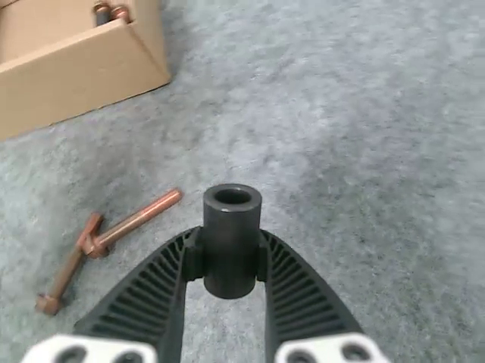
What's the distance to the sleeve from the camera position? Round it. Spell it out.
Four inches.

